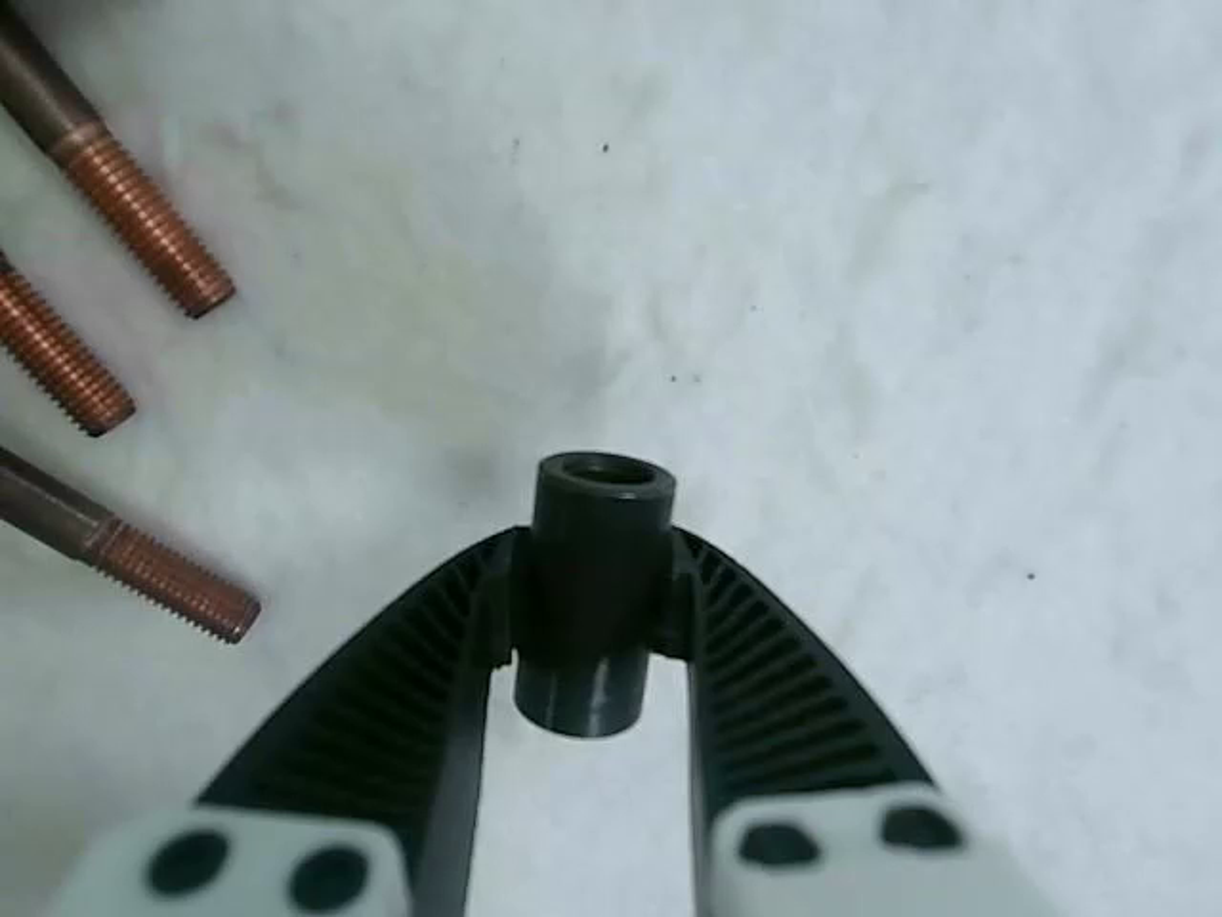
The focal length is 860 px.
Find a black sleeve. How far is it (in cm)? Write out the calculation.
Position in the image: (596, 583)
Edge pixels: (585, 738), (599, 454)
Apparent size = sqrt((599 - 585)^2 + (738 - 454)^2) = 284 px
True size: about 4.3 cm
Depth = focal length * true size / apparent size = 860 * 4.3 / 284 = 13.0 cm
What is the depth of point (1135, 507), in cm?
15.8
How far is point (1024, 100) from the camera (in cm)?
13.8
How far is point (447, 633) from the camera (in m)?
0.106
